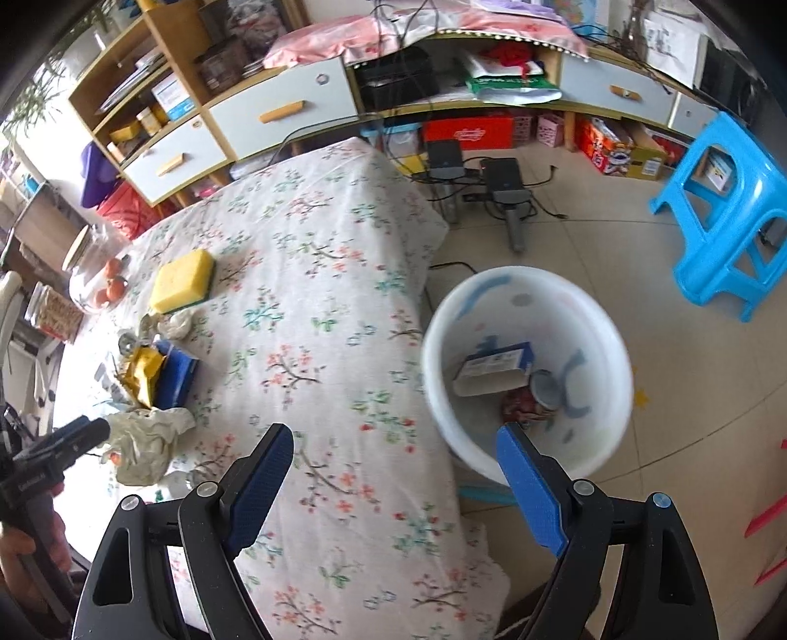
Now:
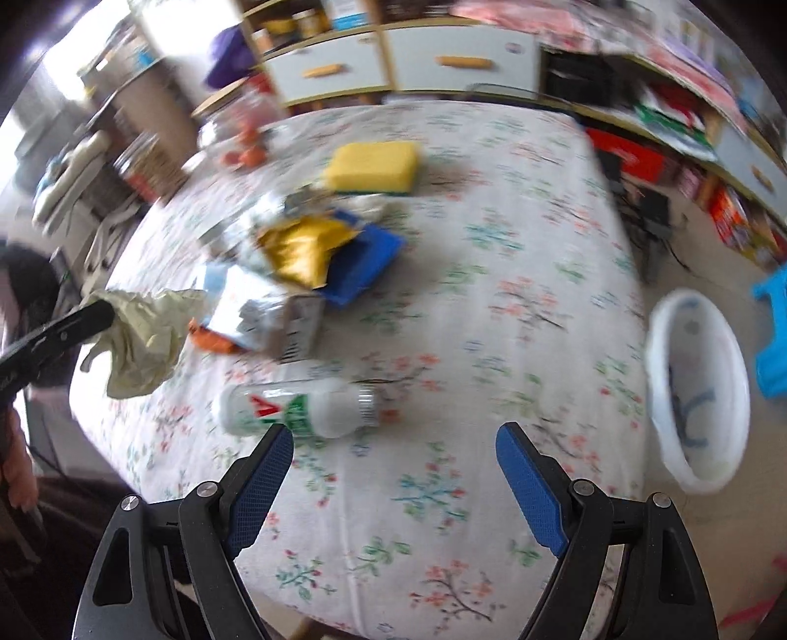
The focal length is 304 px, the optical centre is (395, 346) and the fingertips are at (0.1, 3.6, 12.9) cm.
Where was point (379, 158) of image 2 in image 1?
[179, 276]
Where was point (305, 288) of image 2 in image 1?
[150, 409]
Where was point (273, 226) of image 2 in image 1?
[121, 365]
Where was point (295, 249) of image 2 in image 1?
[139, 380]
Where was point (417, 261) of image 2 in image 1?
[212, 361]
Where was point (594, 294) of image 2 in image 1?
[349, 334]
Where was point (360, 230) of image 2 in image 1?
[168, 354]
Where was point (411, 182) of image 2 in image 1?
[206, 288]
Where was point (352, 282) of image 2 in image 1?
[169, 399]
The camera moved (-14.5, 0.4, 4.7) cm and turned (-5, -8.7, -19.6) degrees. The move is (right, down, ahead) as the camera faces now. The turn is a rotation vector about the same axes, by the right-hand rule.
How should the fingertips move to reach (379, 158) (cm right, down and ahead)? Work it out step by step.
Same point in image 1: (179, 276)
Lens distortion: too large to triangulate
Depth ≈ 25.1 cm
Right of the camera ≈ -1.5 cm
Down from the camera ≈ -18.0 cm
From the fingertips = (right, down, depth) − fingertips = (-1.5, -18.0, 25.1) − (0.1, 3.6, 12.9) = (-1.6, -21.6, 12.2) cm
Between the fingers? no
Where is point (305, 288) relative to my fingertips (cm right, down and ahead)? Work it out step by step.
Same point in image 1: (150, 409)
Lens distortion: too large to triangulate
Depth ≈ 20.8 cm
Right of the camera ≈ -6.4 cm
Down from the camera ≈ -4.1 cm
From the fingertips = (right, down, depth) − fingertips = (-6.4, -4.1, 20.8) − (0.1, 3.6, 12.9) = (-6.5, -7.7, 7.9) cm
Between the fingers? no
